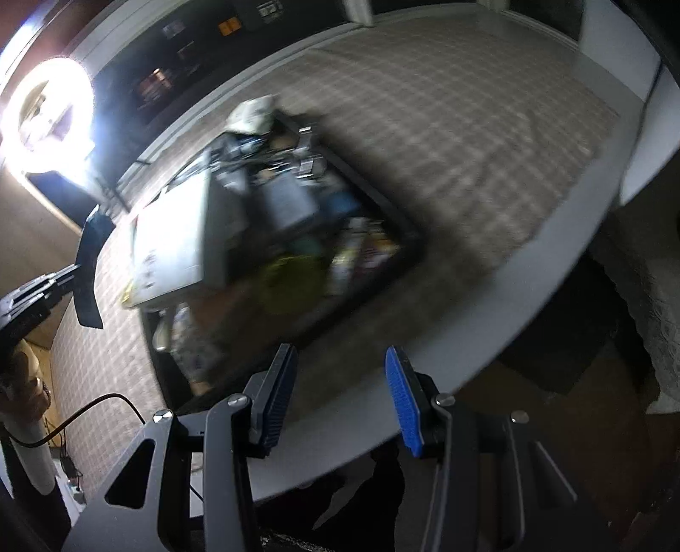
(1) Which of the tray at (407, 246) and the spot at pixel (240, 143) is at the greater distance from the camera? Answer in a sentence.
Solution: My answer is the spot at pixel (240, 143).
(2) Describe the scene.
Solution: A dark tray full of assorted items, including a white box, sits on a checked cloth over a curved surface. A bright ring-shaped light glows at the upper left near a dark window. Two gripper fingers with blue pads reach in from the bottom, and another gripper-like device is at the left.
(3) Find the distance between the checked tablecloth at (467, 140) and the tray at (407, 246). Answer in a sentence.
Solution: I'd say 0.205 metres.
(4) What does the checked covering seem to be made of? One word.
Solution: Fabric
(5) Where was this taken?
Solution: It looks like a dim indoor spot beside a dark window, with a curved, cloth-covered surface.
